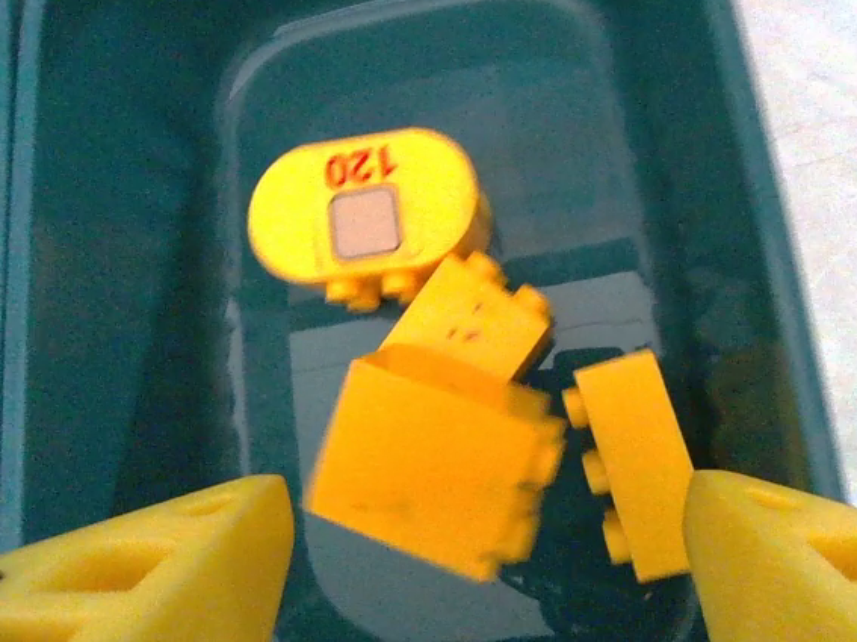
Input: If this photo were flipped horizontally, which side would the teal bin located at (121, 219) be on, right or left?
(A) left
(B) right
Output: (B)
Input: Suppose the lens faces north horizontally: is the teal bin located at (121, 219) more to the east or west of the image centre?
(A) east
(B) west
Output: (B)
